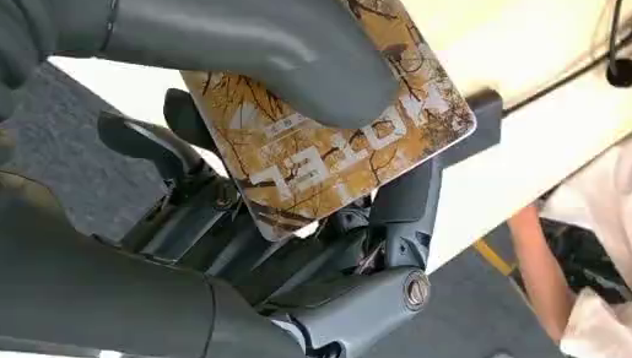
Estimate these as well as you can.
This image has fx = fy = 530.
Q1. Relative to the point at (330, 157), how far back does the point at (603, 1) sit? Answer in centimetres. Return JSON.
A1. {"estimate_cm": 23.9}

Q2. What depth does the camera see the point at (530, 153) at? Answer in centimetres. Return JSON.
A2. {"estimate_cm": 46.6}

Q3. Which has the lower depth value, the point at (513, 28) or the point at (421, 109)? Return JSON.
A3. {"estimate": "point at (421, 109)"}

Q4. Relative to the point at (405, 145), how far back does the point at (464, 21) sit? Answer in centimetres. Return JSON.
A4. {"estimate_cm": 20.8}

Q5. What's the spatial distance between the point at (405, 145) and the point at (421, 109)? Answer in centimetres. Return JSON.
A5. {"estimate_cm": 0.9}

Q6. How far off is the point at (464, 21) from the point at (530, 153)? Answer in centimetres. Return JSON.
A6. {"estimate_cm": 18.8}

